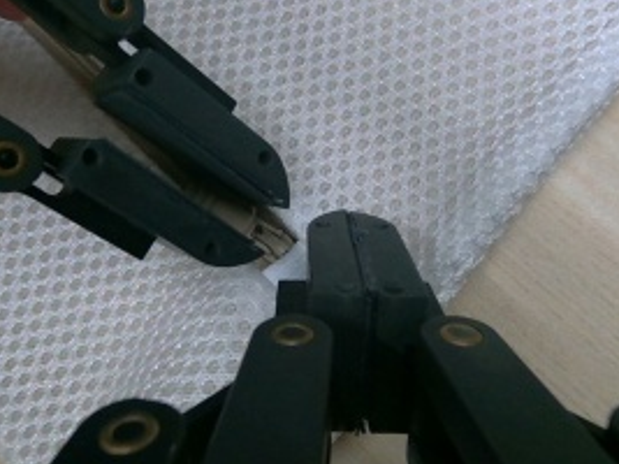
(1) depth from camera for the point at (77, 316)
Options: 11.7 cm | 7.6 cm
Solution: 11.7 cm
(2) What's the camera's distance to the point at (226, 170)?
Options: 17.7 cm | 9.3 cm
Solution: 9.3 cm
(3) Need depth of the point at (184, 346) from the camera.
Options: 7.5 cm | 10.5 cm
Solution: 10.5 cm
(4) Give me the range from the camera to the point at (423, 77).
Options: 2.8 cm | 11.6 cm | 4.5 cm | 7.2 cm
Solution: 11.6 cm
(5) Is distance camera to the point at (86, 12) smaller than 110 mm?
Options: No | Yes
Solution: Yes
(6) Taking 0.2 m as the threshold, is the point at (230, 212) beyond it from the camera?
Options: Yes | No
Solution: No
